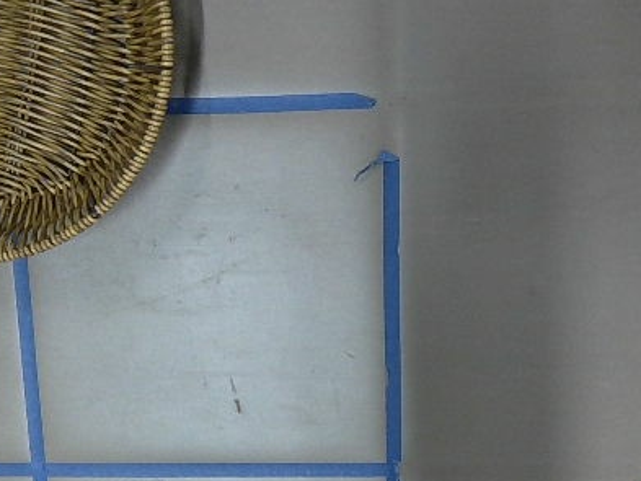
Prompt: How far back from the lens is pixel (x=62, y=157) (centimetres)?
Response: 46.4cm.

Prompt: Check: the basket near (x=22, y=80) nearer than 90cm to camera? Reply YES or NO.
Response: YES.

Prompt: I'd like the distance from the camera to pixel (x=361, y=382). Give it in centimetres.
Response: 47.6cm.

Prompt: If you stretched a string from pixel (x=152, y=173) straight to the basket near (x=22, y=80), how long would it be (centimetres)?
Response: 9.4cm.

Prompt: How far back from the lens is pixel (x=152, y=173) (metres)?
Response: 0.466m.

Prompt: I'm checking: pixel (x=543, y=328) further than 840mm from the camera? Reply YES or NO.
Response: NO.

